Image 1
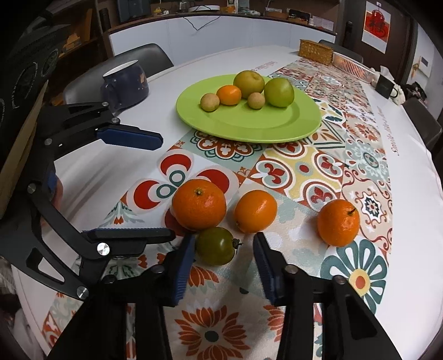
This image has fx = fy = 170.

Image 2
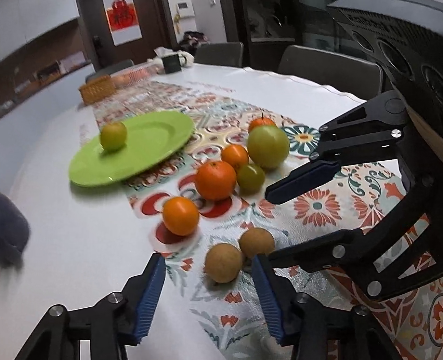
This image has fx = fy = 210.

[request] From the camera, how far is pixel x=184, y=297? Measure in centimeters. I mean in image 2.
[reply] About 13.6 centimeters.
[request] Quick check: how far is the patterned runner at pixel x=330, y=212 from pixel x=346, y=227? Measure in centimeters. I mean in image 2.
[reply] About 2.3 centimeters.
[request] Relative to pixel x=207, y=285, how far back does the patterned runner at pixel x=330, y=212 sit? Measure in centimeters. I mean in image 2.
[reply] About 3.9 centimeters.
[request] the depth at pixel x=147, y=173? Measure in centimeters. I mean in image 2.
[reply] About 26.4 centimeters.
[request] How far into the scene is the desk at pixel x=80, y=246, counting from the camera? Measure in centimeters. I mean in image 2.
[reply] About 18.1 centimeters.
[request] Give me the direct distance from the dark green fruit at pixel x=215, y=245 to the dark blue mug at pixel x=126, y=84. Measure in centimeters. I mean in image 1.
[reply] About 31.0 centimeters.
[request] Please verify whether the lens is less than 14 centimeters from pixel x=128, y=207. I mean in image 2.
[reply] No.
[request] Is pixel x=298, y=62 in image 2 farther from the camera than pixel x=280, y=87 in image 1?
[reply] Yes.
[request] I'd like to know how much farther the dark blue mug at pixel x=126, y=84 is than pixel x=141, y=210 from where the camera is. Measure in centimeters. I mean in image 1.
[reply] About 7.8 centimeters.
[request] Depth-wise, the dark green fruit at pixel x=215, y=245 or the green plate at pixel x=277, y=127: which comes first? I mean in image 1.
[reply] The dark green fruit.
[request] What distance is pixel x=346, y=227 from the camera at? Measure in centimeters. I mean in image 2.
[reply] About 16.6 centimeters.
